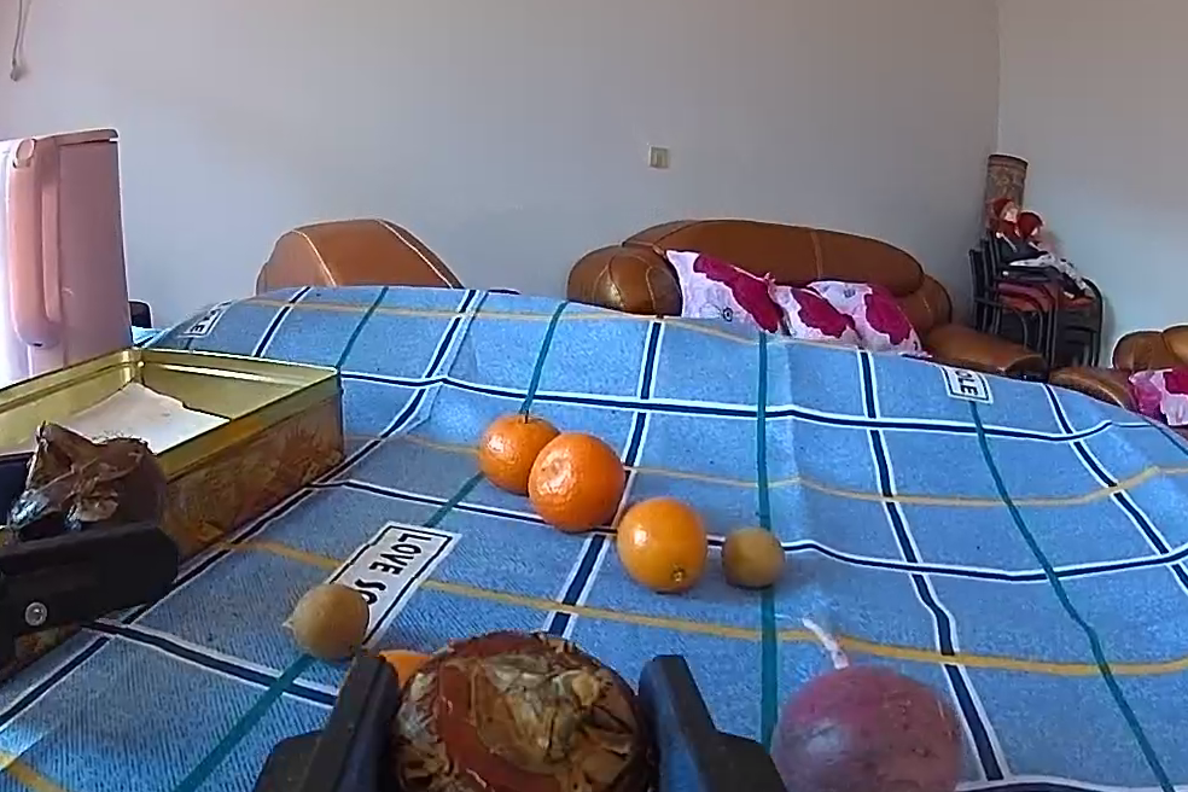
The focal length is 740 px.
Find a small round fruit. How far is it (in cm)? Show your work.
Location: (662, 537)
Opposite edges: (662, 498), (662, 592)
Span in the image = 592 − 498 = 94 px
Physical span ≈ 3.8 cm
Depth = focal length × physical span / span in the image = 740 × 3.8 / 94 = 29.9 cm
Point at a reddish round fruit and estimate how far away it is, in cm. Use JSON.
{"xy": [863, 739], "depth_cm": 15.5}
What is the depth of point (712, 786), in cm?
8.0
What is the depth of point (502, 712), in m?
0.100
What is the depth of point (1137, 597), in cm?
25.7
